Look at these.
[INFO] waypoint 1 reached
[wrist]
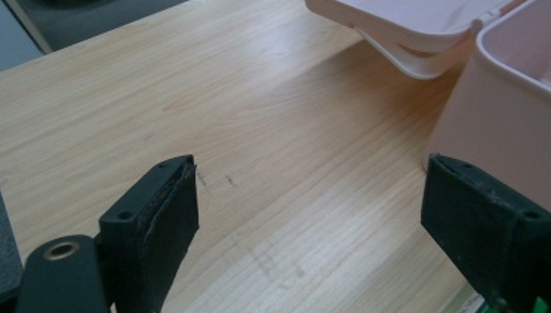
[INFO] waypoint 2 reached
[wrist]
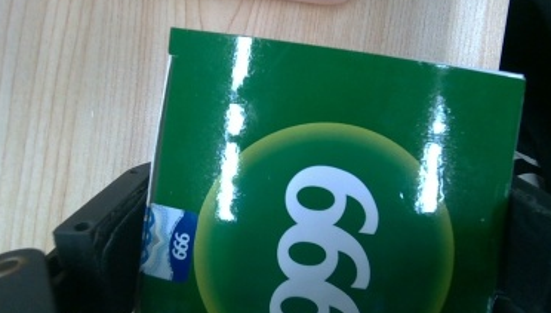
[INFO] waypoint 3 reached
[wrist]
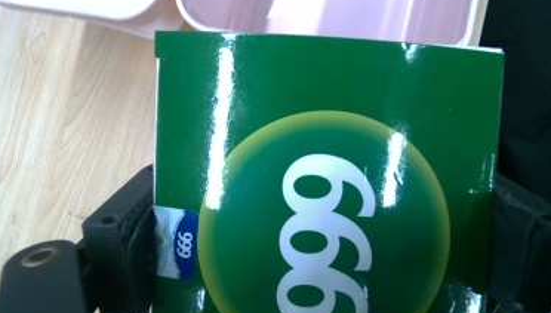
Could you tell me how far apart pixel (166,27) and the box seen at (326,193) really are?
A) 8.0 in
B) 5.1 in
A
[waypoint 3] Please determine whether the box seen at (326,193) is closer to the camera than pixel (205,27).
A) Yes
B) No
A
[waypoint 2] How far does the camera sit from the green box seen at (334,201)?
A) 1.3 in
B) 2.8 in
B
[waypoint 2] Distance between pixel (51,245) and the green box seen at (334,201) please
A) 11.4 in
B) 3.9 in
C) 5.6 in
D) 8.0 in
C
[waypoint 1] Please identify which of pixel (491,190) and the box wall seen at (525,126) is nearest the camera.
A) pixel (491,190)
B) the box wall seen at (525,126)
A
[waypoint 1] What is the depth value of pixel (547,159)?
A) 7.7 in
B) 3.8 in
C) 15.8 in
A
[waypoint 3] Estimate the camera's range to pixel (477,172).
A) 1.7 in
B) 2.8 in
B
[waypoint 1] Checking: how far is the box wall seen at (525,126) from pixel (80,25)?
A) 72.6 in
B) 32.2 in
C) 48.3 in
A
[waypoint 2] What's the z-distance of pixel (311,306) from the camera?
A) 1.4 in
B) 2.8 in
B
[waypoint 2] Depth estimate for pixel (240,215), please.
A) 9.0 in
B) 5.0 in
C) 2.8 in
C
